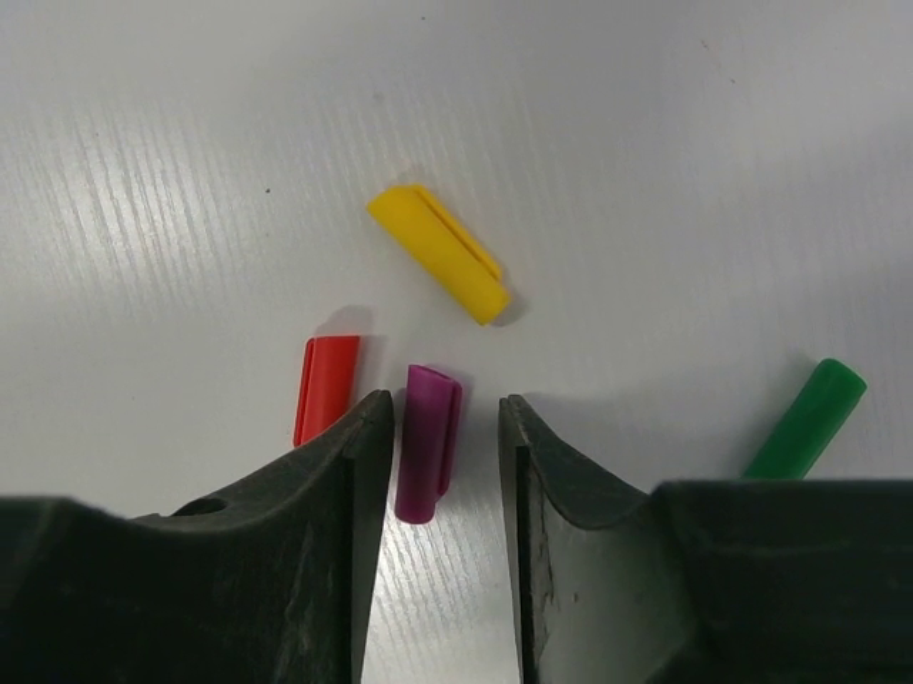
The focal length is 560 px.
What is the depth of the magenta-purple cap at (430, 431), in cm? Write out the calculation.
Real span ≈ 4.2 cm
Endpoints: (421, 523), (436, 371)
Span in pixels = √((436 − 421)² + (523 − 371)²) = 153 px
Distance = focal length × real span ÷ span in pixels = 560 × 4.2 ÷ 153 = 15.4 cm
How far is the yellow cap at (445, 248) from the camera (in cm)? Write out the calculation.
Real span ≈ 4.1 cm
Endpoints: (387, 190), (504, 308)
Span in pixels = √((504 − 387)² + (308 − 190)²) = 166 px
Distance = focal length × real span ÷ span in pixels = 560 × 4.1 ÷ 166 = 13.8 cm
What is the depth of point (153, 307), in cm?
15.2
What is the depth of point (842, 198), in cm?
14.0
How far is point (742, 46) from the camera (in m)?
0.136
